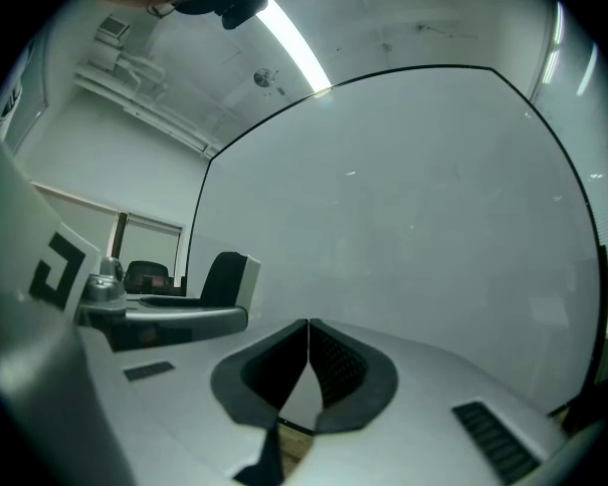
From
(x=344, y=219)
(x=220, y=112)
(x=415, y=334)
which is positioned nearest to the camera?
(x=415, y=334)

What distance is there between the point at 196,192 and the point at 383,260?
2.504 meters

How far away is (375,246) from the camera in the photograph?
0.211 meters

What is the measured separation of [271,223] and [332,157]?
187mm

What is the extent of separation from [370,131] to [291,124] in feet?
0.790

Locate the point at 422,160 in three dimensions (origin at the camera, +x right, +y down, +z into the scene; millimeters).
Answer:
(196, -138, 195)

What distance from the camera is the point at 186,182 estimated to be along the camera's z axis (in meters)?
1.766

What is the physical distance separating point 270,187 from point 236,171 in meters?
0.210

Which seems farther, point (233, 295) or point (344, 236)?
point (344, 236)

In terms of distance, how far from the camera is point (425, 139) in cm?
19.6

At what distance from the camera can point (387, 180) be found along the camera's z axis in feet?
0.721

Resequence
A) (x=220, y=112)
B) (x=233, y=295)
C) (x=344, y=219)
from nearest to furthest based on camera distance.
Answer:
(x=233, y=295)
(x=344, y=219)
(x=220, y=112)

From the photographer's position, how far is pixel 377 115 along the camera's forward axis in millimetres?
250

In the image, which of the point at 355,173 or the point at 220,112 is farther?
the point at 220,112

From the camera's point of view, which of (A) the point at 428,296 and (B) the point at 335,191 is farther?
(B) the point at 335,191

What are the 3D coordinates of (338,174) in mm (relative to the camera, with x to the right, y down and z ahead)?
(64, -129, 267)

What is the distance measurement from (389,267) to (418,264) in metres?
0.041

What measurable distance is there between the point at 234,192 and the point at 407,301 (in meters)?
0.493

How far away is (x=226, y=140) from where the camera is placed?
219.9 centimetres

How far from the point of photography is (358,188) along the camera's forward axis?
242 mm

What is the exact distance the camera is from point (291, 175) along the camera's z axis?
32.3 cm

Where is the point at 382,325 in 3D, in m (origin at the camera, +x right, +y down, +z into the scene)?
(0.109, 0.115, 0.181)

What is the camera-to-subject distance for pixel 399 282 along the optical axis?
0.604 feet
